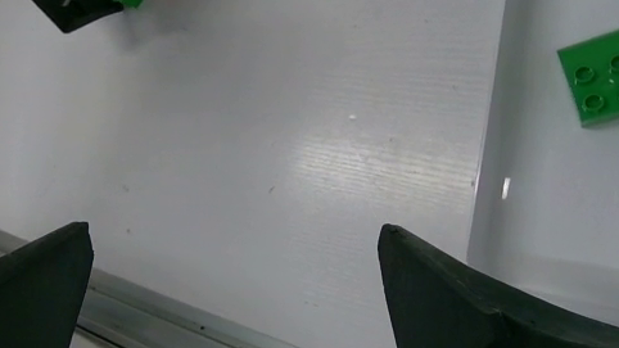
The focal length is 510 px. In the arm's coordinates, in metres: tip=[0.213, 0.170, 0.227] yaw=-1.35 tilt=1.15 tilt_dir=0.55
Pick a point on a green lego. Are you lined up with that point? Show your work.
Green lego: pixel (602, 66)
Spot straight below the gripper: (439, 247)
Error right in the picture ≈ 0.096 m
Error up in the picture ≈ 0.092 m
Picture right, in the arm's axes = (cos(yaw), sin(yaw)) = (cos(-1.35), sin(-1.35)) = (0.219, -0.976)
Picture up, in the arm's axes = (-sin(yaw), cos(yaw)) = (0.976, 0.219)
Move = error right * picture right + error up * picture up = 0.096 * (0.219, -0.976) + 0.092 * (0.976, 0.219) = (0.111, -0.074) m
New position = tip + move = (0.213, 0.170) + (0.111, -0.074) = (0.324, 0.096) m
Distance to move = sqrt(0.111^2 + (-0.074)^2) = 0.133 m
Lined up (within 0.02 m)? 0.133 >= 0.02, so no
